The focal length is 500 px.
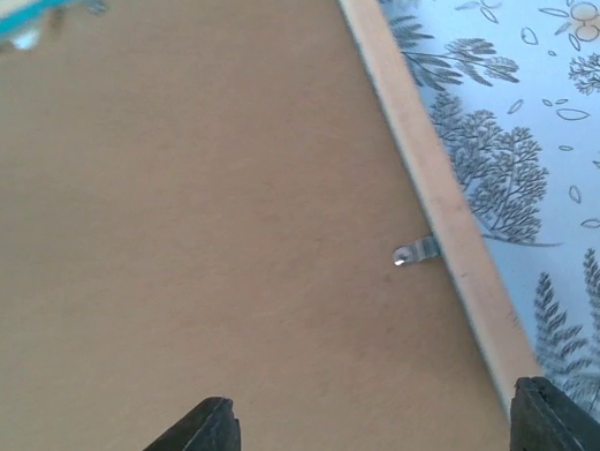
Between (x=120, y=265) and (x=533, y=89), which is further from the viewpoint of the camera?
(x=120, y=265)

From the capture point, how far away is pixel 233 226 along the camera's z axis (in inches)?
7.94

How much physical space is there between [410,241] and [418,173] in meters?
0.024

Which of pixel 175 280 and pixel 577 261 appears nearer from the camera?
pixel 577 261

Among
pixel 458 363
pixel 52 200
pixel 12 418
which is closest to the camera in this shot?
pixel 458 363

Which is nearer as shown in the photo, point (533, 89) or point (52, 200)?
point (533, 89)

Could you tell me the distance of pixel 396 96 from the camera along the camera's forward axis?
0.606 feet

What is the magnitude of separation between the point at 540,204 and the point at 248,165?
115 mm

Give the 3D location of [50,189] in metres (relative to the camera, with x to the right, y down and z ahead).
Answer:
(-0.115, -0.016, 0.240)

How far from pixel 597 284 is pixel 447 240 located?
0.055 meters

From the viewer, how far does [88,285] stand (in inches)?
8.51

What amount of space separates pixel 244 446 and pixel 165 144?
13.1 centimetres

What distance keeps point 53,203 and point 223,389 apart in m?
0.122

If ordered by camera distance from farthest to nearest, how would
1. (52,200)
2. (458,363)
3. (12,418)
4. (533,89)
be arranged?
(52,200)
(12,418)
(533,89)
(458,363)

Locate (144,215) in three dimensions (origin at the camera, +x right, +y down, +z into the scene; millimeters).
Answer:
(-66, -4, 217)

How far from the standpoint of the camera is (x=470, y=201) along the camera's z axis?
0.184 meters

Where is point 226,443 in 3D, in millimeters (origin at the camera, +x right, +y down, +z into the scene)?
(-13, 38, 87)

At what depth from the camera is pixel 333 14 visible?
217 millimetres

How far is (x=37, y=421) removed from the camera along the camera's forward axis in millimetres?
205

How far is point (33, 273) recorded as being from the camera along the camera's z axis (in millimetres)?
228

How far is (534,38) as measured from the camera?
19.4 centimetres

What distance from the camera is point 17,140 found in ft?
0.844

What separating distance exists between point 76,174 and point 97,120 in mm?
28
